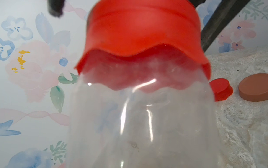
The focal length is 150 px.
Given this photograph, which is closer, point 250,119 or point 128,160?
point 128,160

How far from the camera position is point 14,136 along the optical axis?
461 millimetres

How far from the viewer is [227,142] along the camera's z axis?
0.316m

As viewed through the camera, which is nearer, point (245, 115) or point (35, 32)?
point (245, 115)

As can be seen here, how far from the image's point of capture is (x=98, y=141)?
0.059m

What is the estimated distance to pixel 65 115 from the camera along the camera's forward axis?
1.781 ft

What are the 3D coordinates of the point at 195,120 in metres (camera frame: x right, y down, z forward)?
(0.031, 0.018, 0.072)

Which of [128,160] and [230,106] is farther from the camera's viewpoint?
[230,106]

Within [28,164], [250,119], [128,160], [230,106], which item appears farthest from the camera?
[28,164]

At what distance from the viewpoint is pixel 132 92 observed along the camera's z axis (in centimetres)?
6.5

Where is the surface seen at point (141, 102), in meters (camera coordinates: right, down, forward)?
(0.003, 0.008, 0.063)

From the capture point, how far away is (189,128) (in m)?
0.066

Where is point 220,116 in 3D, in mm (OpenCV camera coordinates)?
(232, 83, 374)

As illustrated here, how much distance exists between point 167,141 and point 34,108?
557 mm

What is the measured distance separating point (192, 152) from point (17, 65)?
22.51 inches

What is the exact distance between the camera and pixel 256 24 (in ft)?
1.678

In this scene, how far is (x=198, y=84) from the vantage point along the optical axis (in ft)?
0.242

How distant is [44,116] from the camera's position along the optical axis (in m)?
0.507

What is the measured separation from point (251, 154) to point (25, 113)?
62.2 cm

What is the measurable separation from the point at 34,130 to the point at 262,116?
65.1 cm

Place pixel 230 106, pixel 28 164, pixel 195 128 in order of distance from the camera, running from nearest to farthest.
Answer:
pixel 195 128 < pixel 230 106 < pixel 28 164

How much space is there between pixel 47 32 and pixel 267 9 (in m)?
0.727

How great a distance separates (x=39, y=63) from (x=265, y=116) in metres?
0.652
